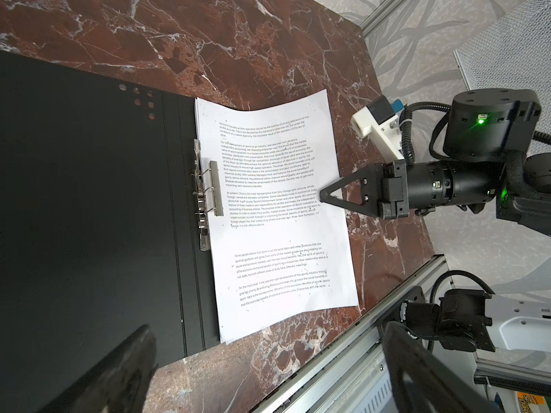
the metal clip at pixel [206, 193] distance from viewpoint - 11.6 inches
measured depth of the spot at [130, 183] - 10.0 inches
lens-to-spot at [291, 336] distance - 13.2 inches
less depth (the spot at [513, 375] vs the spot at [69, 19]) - the spot at [69, 19]
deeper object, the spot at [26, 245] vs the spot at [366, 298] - the spot at [366, 298]
